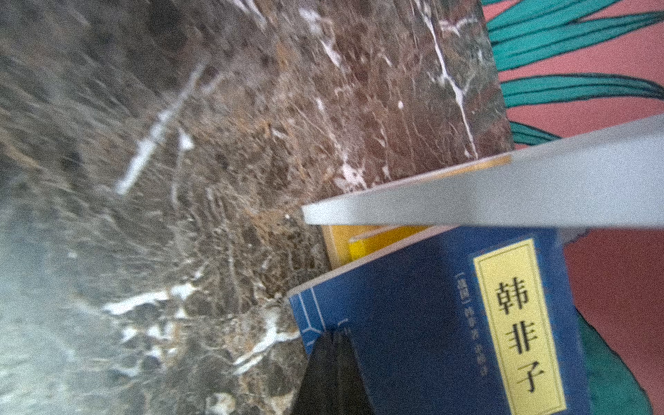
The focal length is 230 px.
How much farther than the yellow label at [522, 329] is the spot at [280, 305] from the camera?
My estimate is 1.3 inches.

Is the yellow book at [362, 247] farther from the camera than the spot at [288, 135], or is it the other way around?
The spot at [288, 135] is further.

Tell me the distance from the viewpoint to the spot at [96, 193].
4.6 inches from the camera.

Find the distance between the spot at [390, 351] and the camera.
The spot at [390, 351] sits about 4.2 inches away.

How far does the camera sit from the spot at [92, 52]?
Somewhere near 4.7 inches.

